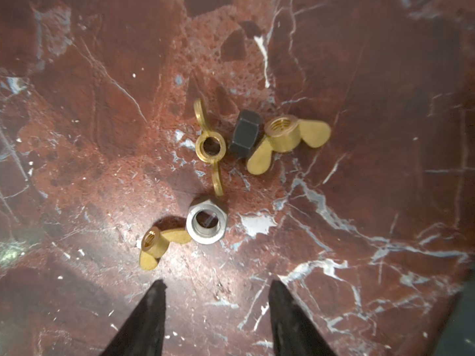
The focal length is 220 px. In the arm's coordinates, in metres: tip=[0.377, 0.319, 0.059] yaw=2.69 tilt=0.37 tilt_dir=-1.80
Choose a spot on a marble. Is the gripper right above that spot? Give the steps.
Marble: pixel (44, 102)
Where the gripper would land: (224, 240)
Gap right in the picture ≈ -0.114 m
Gap up in the picture ≈ 0.080 m
Picture right, in the arm's axes = (cos(yaw), sin(yaw)) = (cos(2.69), sin(2.69)) = (-0.900, 0.436)
Picture up, in the arm's axes = (-sin(yaw), cos(yaw)) = (-0.436, -0.900)
Move = gap right * picture right + gap up * picture up = -0.114 * (-0.900, 0.436) + 0.080 * (-0.436, -0.900) = (0.068, -0.122) m
Target = tip + move = (0.377, 0.319) + (0.068, -0.122) = (0.445, 0.197) m
Length of the move = sqrt(0.068^2 + (-0.122)^2) = 0.140 m
Lined up (within 0.02 m)? 0.140 >= 0.02, so no
